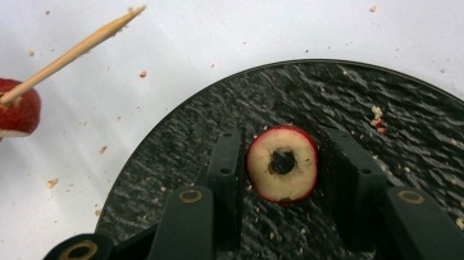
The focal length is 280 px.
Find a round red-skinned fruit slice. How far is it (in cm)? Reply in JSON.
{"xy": [282, 151], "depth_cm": 9.7}
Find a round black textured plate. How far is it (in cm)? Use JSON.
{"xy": [445, 153], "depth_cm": 11.7}
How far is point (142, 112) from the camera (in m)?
0.175
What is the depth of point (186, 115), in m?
0.143
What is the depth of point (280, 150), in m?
0.097
